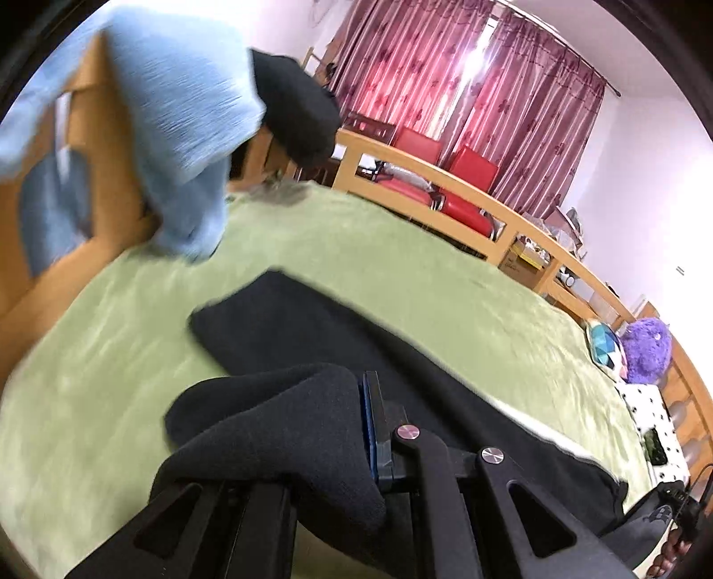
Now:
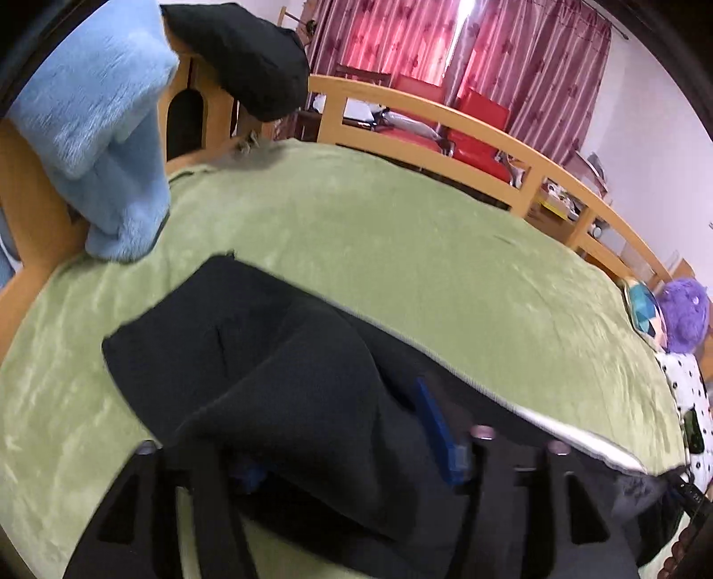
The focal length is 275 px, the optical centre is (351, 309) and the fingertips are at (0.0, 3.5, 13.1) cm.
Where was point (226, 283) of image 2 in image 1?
[284, 289]
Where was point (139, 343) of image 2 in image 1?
[223, 320]
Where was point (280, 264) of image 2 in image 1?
[316, 281]
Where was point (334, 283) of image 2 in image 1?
[353, 299]
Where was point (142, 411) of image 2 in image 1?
[225, 364]
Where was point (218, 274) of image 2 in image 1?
[277, 282]
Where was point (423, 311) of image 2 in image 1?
[413, 325]
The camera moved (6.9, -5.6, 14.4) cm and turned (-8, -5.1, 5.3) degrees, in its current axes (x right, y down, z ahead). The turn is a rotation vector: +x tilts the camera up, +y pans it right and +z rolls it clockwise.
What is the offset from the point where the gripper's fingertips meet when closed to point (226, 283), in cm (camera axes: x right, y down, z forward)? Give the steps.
In image 1: (284, 289)
Lens distortion: too large to triangulate
Depth ≈ 29.9 cm
Right of the camera ≈ -14.7 cm
Down from the camera ≈ -3.0 cm
Offset = (right, down, depth) - fingertips = (-14.7, -3.0, 29.9) - (0.0, 3.5, 13.1) = (-14.7, -6.5, 16.8) cm
Would closing now pinch that exact spot? no
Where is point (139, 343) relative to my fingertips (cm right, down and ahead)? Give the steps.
In image 1: (223, 320)
Lens distortion: too large to triangulate
Depth ≈ 21.6 cm
Right of the camera ≈ -21.5 cm
Down from the camera ≈ 3.5 cm
Offset = (right, down, depth) - fingertips = (-21.5, 3.5, 21.6) - (0.0, 3.5, 13.1) = (-21.5, 0.0, 8.5) cm
Would closing now pinch that exact spot? no
